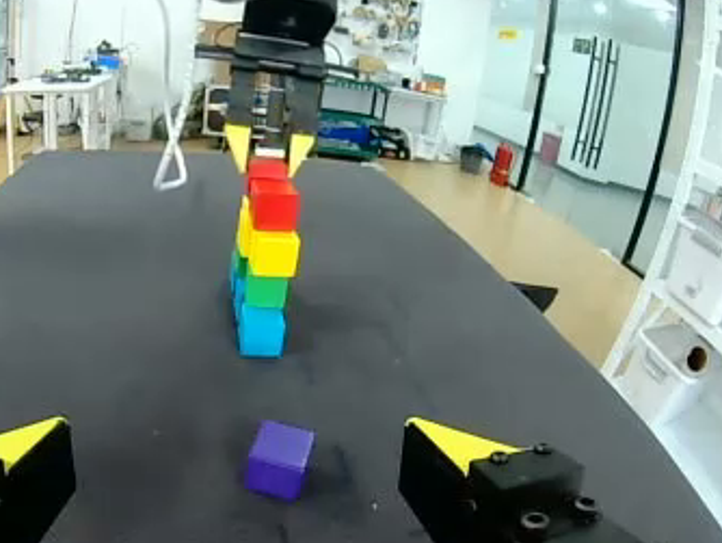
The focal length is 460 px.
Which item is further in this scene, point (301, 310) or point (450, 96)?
point (450, 96)

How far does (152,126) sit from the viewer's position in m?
3.974

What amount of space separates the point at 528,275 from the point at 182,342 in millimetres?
2644

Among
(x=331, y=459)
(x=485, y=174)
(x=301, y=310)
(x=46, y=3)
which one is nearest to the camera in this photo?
(x=331, y=459)

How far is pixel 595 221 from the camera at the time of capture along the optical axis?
12.153 feet

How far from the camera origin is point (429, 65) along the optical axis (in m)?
4.708

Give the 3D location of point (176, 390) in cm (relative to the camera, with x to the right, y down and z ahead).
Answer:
(-11.9, 8.0, 27.6)

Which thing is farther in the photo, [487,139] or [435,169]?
[487,139]

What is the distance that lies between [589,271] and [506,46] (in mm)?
2897

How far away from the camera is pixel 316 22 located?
0.302 metres

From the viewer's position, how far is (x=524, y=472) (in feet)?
0.261

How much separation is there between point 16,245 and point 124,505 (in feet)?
1.125

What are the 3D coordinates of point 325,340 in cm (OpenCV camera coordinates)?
(-2.8, 5.6, 36.7)

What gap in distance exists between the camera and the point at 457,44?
183.60 inches

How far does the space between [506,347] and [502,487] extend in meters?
0.358

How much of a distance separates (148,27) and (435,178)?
3.115m

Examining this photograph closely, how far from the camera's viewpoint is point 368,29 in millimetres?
4356

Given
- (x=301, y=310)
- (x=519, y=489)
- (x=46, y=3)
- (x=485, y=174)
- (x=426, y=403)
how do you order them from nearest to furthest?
(x=519, y=489)
(x=426, y=403)
(x=301, y=310)
(x=46, y=3)
(x=485, y=174)

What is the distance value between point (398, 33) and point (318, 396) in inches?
194.31

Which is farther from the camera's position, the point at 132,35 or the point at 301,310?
the point at 132,35

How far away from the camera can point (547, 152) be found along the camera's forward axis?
4.238 metres

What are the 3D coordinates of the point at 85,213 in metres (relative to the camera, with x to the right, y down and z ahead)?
(-0.334, -0.073, 0.484)

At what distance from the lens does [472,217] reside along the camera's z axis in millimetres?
3452
